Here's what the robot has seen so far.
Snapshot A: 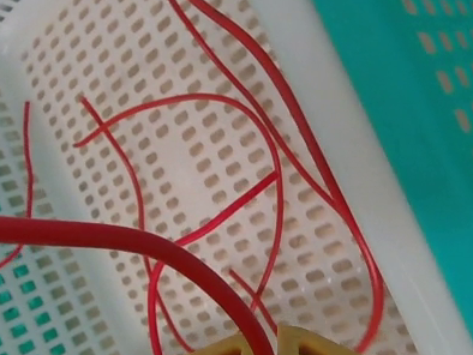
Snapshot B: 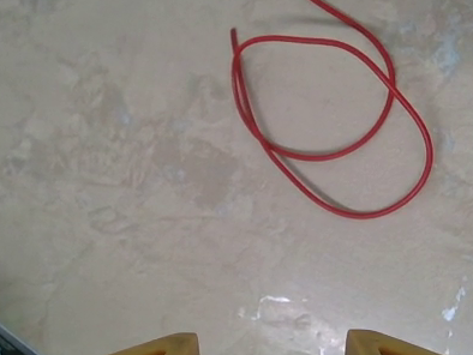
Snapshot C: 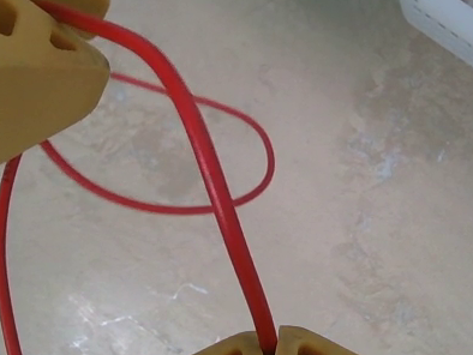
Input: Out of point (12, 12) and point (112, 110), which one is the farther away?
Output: point (112, 110)
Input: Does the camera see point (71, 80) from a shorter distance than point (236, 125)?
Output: yep
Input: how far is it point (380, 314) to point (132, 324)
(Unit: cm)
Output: about 18.4cm
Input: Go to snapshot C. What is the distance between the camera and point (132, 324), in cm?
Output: about 36.1cm
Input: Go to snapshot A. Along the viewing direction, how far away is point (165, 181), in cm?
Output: about 27.3cm
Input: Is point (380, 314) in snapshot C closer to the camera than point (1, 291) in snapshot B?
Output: yep
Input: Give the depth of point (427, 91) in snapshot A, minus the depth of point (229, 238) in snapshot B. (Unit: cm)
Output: -20.2cm
